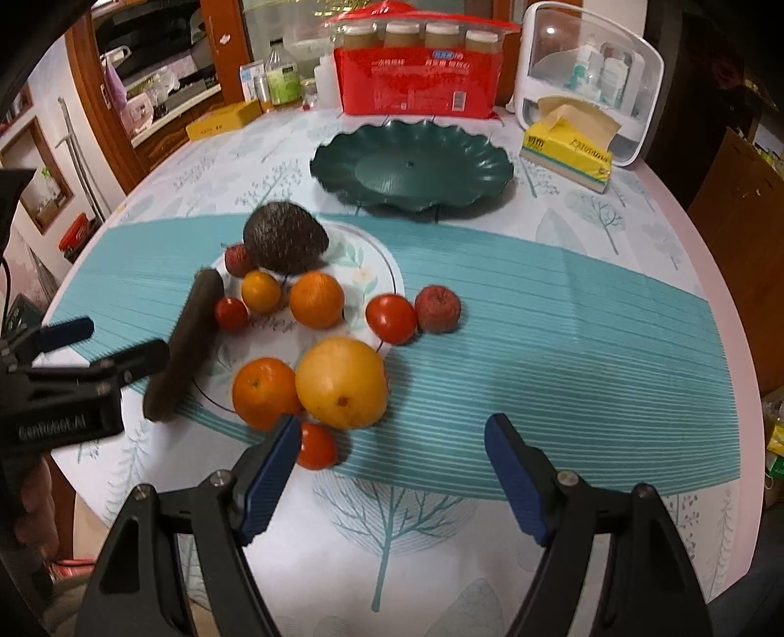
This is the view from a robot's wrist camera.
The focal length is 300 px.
To reach the dull red fruit near (436,308), the tomato near (317,446) would have to move horizontally in the image, toward the right.
Vertical direction in the photo, the big yellow orange near (342,381) to the empty green dish near (485,182): up.
toward the big yellow orange near (342,381), the camera-relative depth direction for the empty green dish near (485,182): closer
Taking the empty green dish near (485,182) as reference, the big yellow orange near (342,381) appears on the left side in the photo.
the on-screen vertical direction for getting the empty green dish near (485,182) to the tomato near (317,446) is down
Distance to the camera of the empty green dish near (485,182), compared with the tomato near (317,446): farther.
the empty green dish near (485,182) is the destination; in depth from the camera, the dull red fruit near (436,308) goes farther
The way the empty green dish near (485,182) must go, vertically in the frame, to land at the dull red fruit near (436,308) is down.
